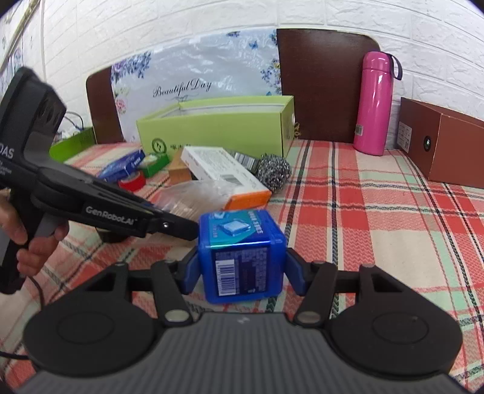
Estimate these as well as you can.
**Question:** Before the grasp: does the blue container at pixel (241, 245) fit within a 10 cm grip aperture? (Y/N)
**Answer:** Y.

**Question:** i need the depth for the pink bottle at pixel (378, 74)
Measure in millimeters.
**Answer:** 300 mm.

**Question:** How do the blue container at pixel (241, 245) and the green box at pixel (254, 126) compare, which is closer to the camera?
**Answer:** The blue container.

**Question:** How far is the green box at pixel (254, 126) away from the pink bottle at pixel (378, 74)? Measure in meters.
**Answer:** 0.249 m.

